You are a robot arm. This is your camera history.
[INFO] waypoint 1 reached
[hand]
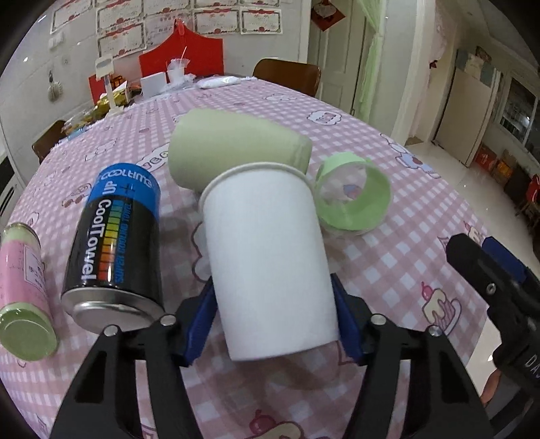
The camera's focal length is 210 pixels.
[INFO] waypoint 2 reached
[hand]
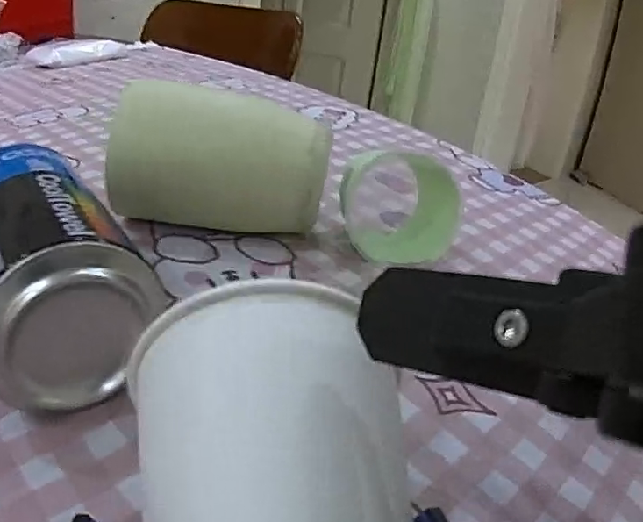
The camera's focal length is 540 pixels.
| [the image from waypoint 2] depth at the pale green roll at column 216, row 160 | 0.252 metres |
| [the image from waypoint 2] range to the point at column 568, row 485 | 0.176 metres |
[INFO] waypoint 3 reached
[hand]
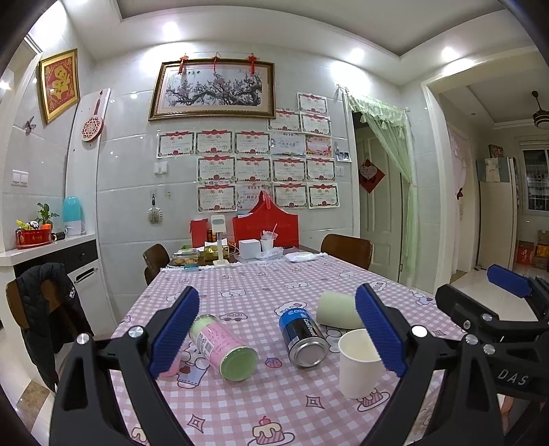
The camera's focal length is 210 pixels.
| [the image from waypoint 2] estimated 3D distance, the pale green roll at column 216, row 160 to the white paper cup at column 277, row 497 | 0.190 metres |
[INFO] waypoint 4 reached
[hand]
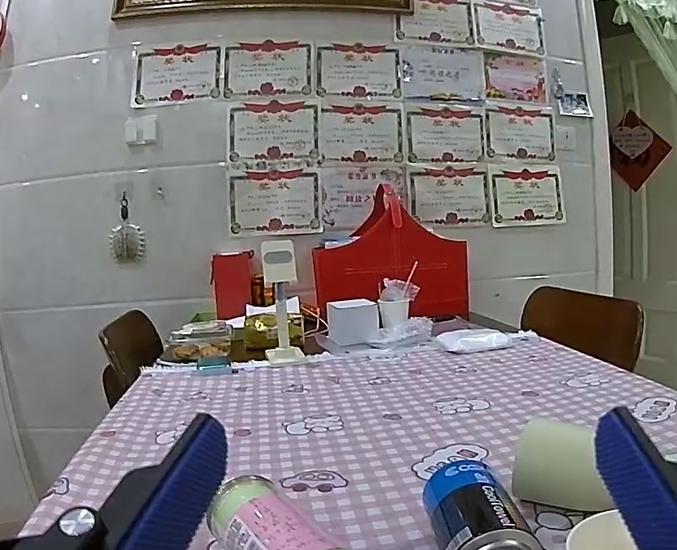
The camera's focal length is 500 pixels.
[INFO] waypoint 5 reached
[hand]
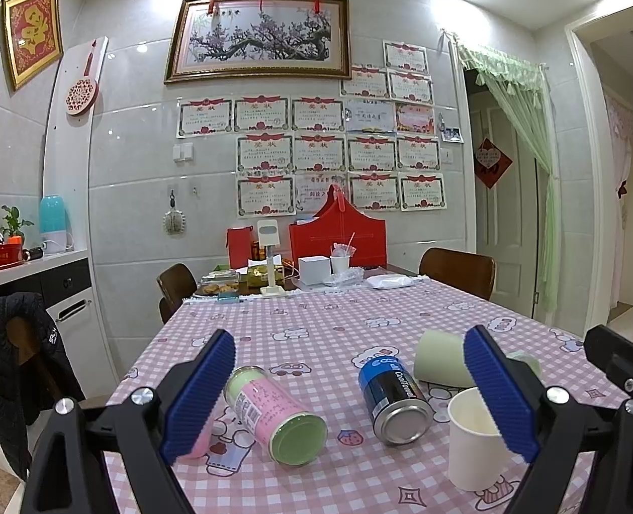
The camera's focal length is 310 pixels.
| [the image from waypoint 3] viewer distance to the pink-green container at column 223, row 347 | 0.267 metres |
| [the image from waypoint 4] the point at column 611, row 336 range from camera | 0.948 metres |
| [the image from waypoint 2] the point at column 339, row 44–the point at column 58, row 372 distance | 2.406 metres |
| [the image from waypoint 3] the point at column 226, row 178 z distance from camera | 1.432 metres |
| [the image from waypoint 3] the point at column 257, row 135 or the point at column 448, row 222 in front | The point at column 257, row 135 |
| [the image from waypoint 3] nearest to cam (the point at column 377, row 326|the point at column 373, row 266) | The point at column 377, row 326 |
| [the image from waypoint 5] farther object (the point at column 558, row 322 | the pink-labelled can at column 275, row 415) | The point at column 558, row 322 |
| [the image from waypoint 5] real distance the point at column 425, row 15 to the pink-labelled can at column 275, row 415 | 2.174 metres |
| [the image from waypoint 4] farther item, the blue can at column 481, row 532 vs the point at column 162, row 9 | The point at column 162, row 9 |
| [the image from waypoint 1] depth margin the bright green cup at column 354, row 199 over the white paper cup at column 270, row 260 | 0.099 metres |
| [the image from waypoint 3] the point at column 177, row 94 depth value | 1.240 metres |
